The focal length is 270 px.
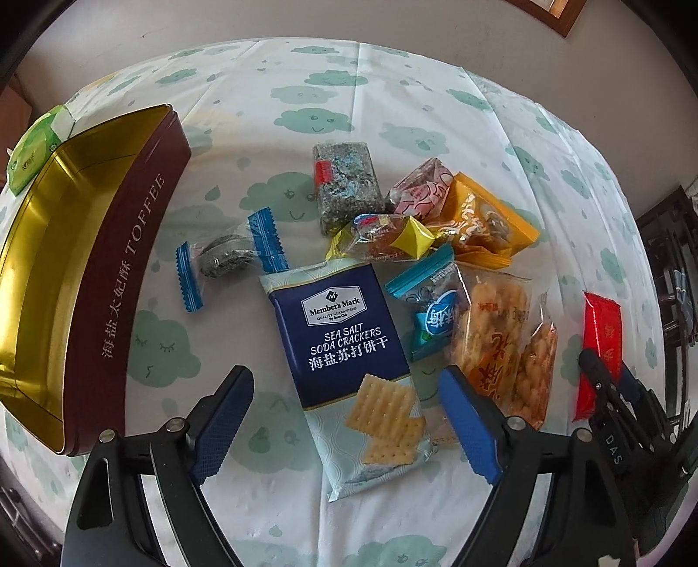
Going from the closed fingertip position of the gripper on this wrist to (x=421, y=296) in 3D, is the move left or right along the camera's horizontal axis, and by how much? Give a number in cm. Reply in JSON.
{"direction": "right", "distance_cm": 3.7}

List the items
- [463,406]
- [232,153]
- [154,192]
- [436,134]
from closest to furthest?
1. [463,406]
2. [154,192]
3. [232,153]
4. [436,134]

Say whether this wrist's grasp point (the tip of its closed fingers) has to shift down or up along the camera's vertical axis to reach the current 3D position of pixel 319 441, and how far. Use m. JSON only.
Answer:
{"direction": "down", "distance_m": 0.032}

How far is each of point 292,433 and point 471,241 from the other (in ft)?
0.462

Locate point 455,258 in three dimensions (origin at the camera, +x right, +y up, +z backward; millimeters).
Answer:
(59, 21, -139)

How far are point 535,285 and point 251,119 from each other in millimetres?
276

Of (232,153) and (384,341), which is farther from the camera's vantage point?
(232,153)

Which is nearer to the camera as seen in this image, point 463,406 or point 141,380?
point 463,406

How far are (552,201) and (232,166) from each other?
0.306 m

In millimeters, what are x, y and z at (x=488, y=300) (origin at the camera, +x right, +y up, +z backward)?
(67, -2, -115)

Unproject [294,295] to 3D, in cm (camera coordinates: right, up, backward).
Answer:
(-2.6, 0.0, -12.9)

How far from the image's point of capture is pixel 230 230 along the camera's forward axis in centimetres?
13.8

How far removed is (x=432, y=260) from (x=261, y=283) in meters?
0.094

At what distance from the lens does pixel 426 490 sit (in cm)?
11.9

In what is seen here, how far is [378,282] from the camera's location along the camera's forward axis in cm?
13.6

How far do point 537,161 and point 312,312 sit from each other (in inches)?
12.54

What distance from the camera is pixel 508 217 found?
142 mm

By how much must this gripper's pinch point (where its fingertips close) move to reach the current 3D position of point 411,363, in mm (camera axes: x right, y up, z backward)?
(35, -2, -11)

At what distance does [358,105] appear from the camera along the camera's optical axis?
0.213 m

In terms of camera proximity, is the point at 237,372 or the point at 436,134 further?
the point at 436,134

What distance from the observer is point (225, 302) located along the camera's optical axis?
5.50 inches

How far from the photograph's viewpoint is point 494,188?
19.8cm

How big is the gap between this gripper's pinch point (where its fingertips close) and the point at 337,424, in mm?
30

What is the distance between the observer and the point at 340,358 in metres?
0.122

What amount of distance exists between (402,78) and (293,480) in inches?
15.94

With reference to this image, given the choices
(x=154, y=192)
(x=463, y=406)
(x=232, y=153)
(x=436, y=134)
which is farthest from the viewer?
(x=436, y=134)

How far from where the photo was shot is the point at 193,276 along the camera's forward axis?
5.08 inches
